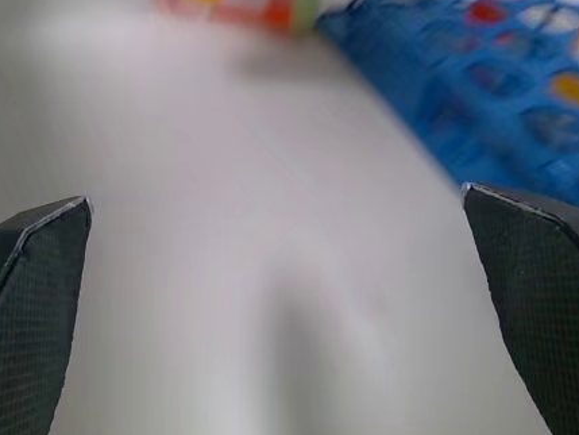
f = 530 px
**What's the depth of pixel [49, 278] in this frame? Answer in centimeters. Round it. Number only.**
8

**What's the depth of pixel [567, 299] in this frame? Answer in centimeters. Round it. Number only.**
8

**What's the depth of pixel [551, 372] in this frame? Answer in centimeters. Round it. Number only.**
8

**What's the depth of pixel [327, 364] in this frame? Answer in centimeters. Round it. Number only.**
19

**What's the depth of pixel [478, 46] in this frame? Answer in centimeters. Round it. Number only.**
28

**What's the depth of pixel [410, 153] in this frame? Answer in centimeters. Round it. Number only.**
28

